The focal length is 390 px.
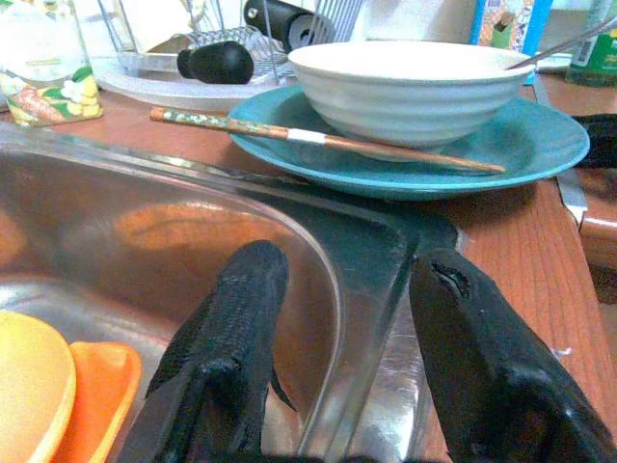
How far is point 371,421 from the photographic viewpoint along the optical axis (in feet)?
0.39

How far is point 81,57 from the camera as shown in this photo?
357mm

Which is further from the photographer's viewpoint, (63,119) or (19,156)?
(63,119)

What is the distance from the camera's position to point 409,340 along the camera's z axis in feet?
0.48

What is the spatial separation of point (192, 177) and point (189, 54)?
21.1 centimetres

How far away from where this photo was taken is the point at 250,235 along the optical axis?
0.799ft

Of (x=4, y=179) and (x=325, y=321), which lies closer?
(x=325, y=321)

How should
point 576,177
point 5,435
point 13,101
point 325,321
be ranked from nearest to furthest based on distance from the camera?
point 325,321 < point 5,435 < point 576,177 < point 13,101

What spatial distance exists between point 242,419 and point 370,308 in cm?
10.2

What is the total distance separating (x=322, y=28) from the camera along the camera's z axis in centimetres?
52.0

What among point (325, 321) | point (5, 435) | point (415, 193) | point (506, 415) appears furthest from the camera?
point (5, 435)

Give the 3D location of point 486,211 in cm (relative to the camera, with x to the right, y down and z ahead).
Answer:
(10.5, -1.3, 23.3)

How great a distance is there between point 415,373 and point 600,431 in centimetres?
8.2

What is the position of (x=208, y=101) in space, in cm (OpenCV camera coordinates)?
(-10.4, -13.3, 39.2)

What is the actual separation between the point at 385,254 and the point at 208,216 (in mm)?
125

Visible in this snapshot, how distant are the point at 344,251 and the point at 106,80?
0.39 meters

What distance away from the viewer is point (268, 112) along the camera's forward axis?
0.29 m

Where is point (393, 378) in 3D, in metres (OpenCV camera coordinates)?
(0.028, 0.049, 0.133)

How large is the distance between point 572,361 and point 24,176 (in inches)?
14.81

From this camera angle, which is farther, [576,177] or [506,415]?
[576,177]

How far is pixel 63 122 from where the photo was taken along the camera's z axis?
36.4cm

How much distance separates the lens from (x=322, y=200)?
234mm

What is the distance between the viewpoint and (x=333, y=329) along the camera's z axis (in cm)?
15.8
